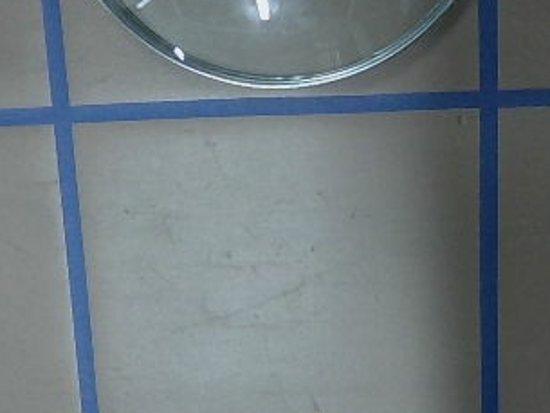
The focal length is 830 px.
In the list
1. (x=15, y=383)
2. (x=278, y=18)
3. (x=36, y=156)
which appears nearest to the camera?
(x=278, y=18)

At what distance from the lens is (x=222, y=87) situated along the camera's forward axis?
1.533ft

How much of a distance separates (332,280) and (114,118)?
0.15 m

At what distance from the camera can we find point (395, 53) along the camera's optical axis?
43.9 centimetres

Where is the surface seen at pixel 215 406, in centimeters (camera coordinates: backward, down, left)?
(-51.3, 12.0, 3.5)

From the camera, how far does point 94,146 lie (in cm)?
48.2

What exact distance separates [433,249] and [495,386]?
9.2cm

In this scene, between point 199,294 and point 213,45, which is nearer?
point 213,45

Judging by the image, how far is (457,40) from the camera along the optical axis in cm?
44.6

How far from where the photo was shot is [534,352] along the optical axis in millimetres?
484

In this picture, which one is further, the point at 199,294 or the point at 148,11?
the point at 199,294

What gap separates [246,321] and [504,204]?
165 millimetres

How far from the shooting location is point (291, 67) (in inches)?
18.09

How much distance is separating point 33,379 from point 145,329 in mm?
76

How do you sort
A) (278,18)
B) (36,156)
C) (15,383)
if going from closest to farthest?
(278,18) → (36,156) → (15,383)

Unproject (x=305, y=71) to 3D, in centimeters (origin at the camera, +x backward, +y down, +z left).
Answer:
(-45.9, -7.5, -1.7)

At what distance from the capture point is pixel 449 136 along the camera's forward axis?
0.46 meters

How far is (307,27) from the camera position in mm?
453

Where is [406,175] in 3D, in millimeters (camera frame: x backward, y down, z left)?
(-467, -17, -74)

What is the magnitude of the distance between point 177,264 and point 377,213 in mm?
120

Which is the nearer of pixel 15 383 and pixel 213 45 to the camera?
pixel 213 45

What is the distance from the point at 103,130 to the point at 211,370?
15.5 cm

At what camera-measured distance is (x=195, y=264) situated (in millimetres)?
492
